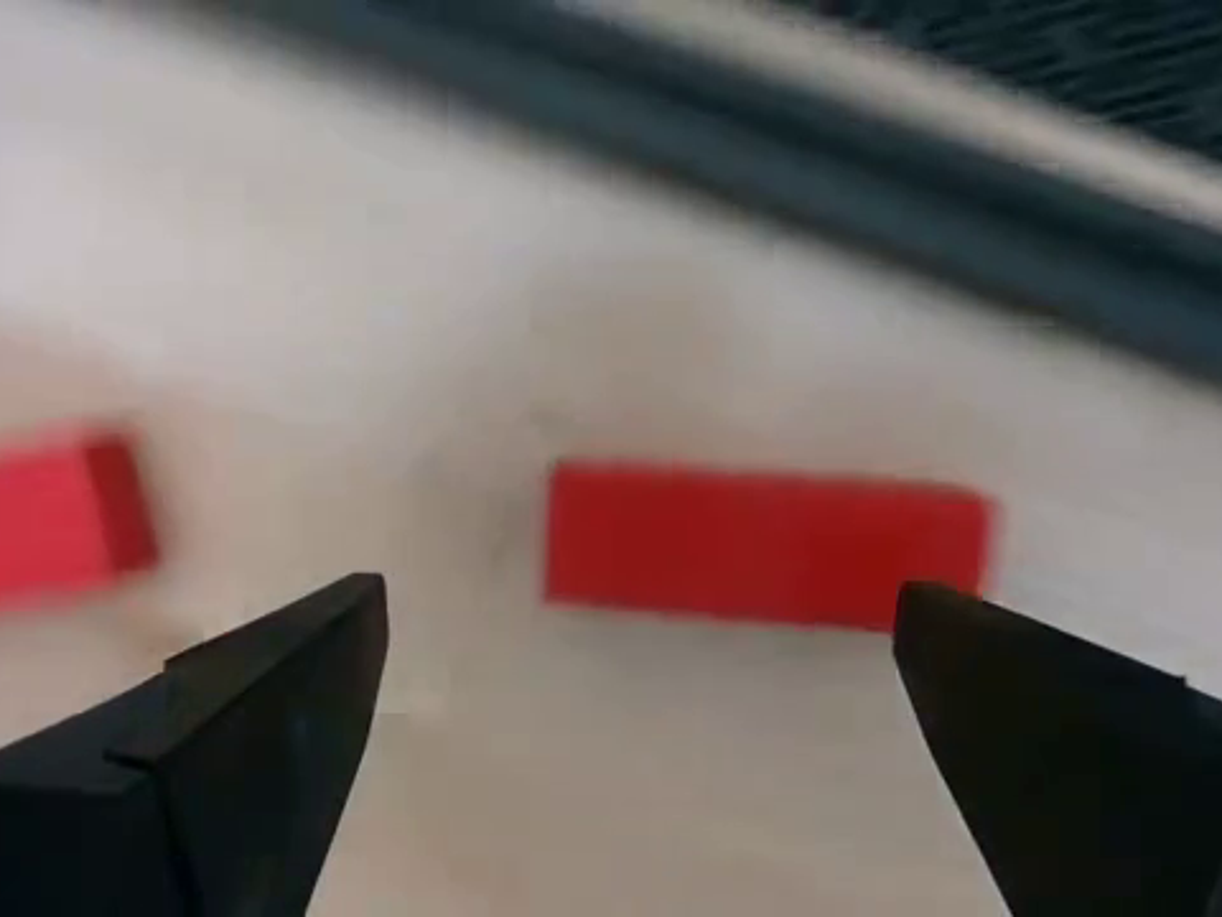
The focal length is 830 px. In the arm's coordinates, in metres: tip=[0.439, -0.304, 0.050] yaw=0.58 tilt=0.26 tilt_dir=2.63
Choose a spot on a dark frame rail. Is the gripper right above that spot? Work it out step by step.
Dark frame rail: pixel (905, 189)
Spot straight below the gripper: (660, 538)
Error right in the picture ≈ 0.039 m
Error up in the picture ≈ 0.059 m
Picture right, in the arm's axes = (cos(yaw), sin(yaw)) = (cos(0.58), sin(0.58)) = (0.836, 0.548)
Picture up, in the arm's axes = (-sin(yaw), cos(yaw)) = (-0.548, 0.836)
Move = error right × picture right + error up × picture up = 0.039 × (0.836, 0.548) + 0.059 × (-0.548, 0.836) = (0.000, 0.071) m
Target = tip + move = (0.439, -0.304) + (0.000, 0.071) = (0.439, -0.233) m
Distance to move = √(0.000² + 0.071²) = 0.071 m
Lined up (within 0.02 m)? 0.071 ≥ 0.02, so no
